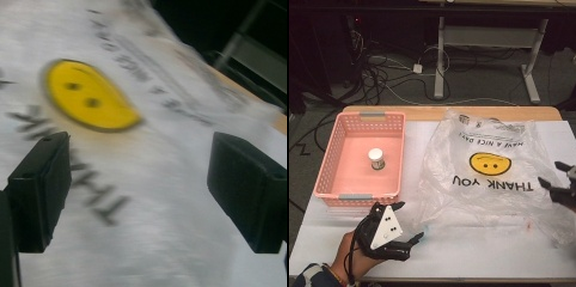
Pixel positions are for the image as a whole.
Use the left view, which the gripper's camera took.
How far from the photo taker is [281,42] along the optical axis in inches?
56.60

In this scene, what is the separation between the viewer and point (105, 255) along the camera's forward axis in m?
0.184

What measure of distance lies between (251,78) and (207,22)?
0.438m

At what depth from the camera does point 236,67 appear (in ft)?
5.469

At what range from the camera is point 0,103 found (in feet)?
0.768

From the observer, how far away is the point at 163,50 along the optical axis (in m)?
0.408

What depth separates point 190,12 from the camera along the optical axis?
5.591ft

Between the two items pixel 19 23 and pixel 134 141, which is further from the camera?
pixel 19 23

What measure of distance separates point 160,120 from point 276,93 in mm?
1583

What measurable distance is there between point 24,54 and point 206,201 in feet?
0.838

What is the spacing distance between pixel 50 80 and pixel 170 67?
0.608 ft

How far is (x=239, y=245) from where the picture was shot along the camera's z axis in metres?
0.235

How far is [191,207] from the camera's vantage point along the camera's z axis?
241 mm

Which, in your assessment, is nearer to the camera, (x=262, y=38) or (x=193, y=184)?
(x=193, y=184)

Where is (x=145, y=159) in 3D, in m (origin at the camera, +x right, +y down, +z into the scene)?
(0.001, 0.016, 0.254)

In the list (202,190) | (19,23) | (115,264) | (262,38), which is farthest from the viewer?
(262,38)

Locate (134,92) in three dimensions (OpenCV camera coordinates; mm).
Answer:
(-11, -62, 317)
